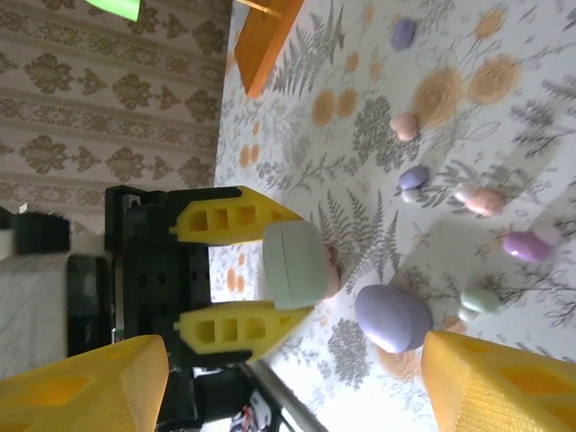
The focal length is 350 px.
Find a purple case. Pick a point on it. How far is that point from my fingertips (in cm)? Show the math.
Where the fingertips would meet: at (295, 349), depth ≈ 9.3 cm
Purple case: at (392, 317), depth ≈ 24.4 cm
Forward = object depth - fingertip depth = 24.4 - 9.3 = 15.1 cm
Right of the fingertips ≈ 7.0 cm
Down from the fingertips ≈ 3.5 cm
Total distance = sqrt(forward^2 + right^2 + down^2) = sqrt(15.1^2 + 7.0^2 + 3.5^2) = 17.0 cm
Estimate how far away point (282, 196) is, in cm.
45.1
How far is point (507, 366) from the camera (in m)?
0.071
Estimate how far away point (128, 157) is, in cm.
69.0
